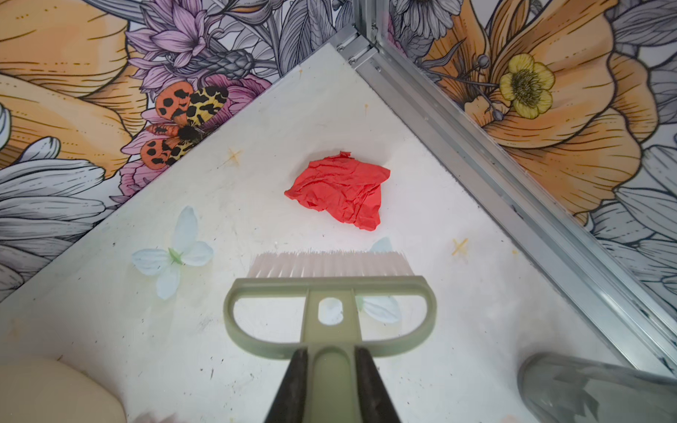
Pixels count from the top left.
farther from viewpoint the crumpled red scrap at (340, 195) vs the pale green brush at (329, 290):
The crumpled red scrap.
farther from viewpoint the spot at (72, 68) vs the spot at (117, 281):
The spot at (117, 281).
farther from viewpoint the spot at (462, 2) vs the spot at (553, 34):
The spot at (462, 2).
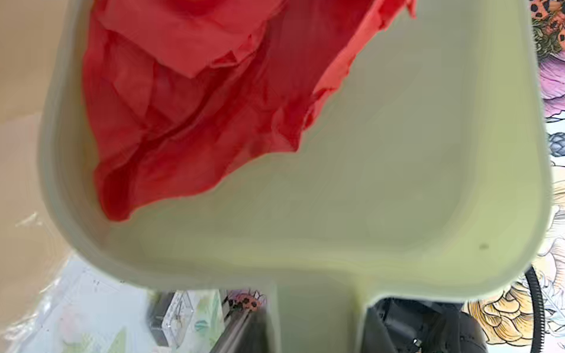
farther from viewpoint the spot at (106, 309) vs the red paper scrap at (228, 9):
The spot at (106, 309).
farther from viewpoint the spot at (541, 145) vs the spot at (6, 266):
The spot at (6, 266).
